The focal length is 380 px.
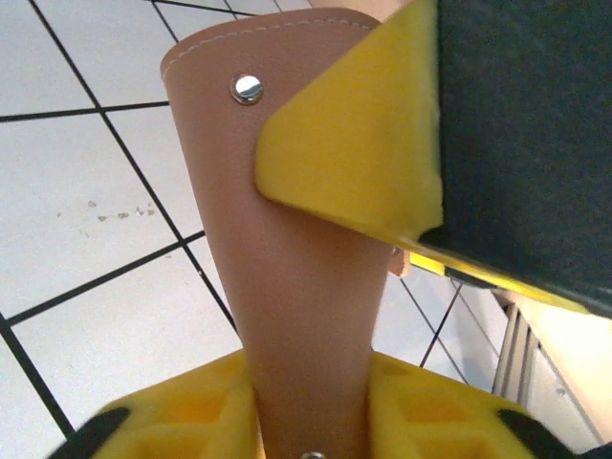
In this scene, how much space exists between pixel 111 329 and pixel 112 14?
23.4 cm

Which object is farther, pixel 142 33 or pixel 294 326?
pixel 142 33

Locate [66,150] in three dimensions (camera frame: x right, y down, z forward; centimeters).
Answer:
(-13.5, -4.6, 21.4)

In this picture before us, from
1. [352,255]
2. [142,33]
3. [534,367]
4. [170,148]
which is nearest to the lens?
[352,255]

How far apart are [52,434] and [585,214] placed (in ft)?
0.658

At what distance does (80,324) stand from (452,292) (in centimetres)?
40.2

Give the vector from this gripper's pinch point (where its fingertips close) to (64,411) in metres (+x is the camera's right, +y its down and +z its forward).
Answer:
(-0.106, 0.045, 0.070)

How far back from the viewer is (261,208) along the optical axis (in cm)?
7.0

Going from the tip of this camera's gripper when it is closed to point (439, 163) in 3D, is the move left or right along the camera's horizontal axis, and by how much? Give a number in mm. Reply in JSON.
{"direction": "right", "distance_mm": 17}

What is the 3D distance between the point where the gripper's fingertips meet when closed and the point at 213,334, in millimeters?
147

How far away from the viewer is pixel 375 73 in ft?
0.182

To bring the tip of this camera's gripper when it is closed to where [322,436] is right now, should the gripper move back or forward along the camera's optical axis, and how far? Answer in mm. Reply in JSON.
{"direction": "back", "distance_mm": 18}

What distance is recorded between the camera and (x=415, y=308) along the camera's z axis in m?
0.387

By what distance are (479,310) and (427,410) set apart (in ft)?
1.539

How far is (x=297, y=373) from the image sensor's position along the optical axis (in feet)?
0.242

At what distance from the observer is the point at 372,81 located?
0.056 meters

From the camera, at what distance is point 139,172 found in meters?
0.239

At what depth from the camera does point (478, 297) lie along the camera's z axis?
0.505 metres

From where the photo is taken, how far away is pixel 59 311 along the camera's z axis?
179 millimetres

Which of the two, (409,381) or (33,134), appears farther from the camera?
(33,134)

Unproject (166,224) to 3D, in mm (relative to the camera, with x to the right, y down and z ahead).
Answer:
(-86, -5, 237)

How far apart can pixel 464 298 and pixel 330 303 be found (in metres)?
0.451

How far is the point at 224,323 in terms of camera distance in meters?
0.234

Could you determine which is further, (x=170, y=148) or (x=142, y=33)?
(x=142, y=33)

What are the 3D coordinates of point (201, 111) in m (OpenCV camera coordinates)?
(-0.019, -0.022, 0.071)

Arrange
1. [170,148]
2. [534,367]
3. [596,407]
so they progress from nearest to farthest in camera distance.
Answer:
[170,148], [534,367], [596,407]

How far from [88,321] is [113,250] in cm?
4.1
